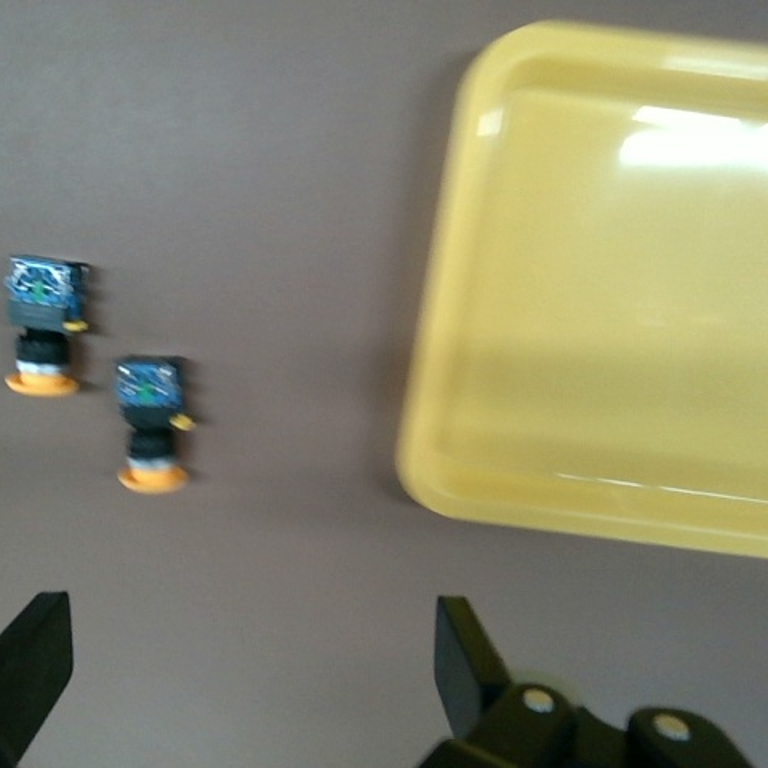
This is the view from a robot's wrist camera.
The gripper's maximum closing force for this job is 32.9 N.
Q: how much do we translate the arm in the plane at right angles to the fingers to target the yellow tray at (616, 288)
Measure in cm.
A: Roughly 19.4cm to the right and 9.3cm up.
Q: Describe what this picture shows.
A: Two small blue and black objects with orange ends lie to the left of a shiny yellow tray, with black gripper fingers at the bottom edge.
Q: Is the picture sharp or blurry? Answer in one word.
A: Blurry
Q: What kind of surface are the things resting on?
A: A plain grey surface
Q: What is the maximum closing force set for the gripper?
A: The maximum closing force is 32.9 N.
